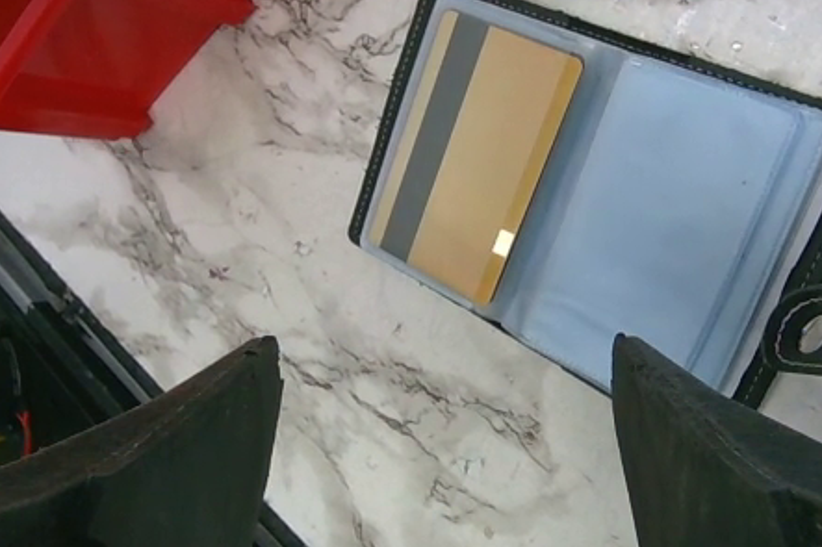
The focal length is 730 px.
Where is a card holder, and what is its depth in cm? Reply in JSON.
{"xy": [583, 180], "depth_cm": 22.3}
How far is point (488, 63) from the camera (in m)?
0.23
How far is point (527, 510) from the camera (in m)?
0.25
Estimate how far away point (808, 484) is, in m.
0.07
